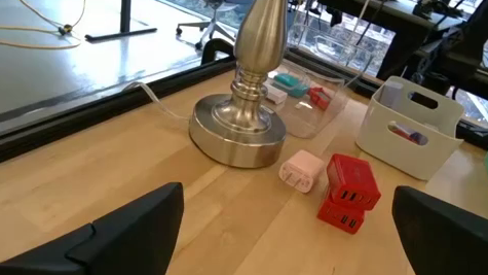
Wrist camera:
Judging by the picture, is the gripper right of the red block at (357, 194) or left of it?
left
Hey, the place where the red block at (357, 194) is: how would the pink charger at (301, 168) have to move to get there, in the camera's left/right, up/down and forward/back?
right: 50 mm, down: 22 mm, back: 52 mm
